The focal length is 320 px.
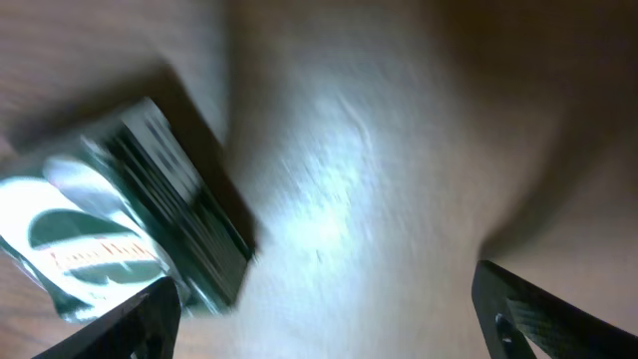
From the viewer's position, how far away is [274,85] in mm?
79

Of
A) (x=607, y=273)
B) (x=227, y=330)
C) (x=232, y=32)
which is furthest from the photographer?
(x=227, y=330)

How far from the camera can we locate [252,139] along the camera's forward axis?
9.0 cm

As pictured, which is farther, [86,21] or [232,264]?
[232,264]

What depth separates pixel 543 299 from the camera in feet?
0.226

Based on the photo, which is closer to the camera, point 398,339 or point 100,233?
point 100,233

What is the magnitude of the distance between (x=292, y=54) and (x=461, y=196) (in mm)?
59

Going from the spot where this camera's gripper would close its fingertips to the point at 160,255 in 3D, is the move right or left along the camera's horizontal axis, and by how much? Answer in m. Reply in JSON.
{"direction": "left", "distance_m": 0.041}

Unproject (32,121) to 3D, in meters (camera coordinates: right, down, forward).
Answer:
(-0.087, -0.018, 0.099)

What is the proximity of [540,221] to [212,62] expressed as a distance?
0.098 metres

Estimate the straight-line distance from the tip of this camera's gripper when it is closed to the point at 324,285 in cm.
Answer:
3.0

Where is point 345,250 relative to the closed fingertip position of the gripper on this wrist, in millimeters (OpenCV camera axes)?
(10, -10, 16)

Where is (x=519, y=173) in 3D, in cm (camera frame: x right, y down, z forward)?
(5.2, -0.1, 8.2)

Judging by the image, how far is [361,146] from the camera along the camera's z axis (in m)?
0.085

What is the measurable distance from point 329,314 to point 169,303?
74 mm

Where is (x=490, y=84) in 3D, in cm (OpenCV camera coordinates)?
(3.8, -2.1, 7.1)

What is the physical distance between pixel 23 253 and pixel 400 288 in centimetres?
12.2

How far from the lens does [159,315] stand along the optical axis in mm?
77

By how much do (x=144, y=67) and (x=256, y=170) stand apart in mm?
39

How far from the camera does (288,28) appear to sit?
71mm

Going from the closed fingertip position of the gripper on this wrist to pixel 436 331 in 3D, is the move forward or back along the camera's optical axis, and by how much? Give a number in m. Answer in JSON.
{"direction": "forward", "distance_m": 0.036}

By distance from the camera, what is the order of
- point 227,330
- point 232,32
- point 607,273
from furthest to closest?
point 227,330 → point 607,273 → point 232,32

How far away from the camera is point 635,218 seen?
0.279ft

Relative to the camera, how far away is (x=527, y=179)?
8.3 centimetres

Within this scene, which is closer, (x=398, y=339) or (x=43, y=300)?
(x=398, y=339)

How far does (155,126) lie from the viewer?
8.5 cm

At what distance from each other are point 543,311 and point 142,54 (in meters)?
0.107
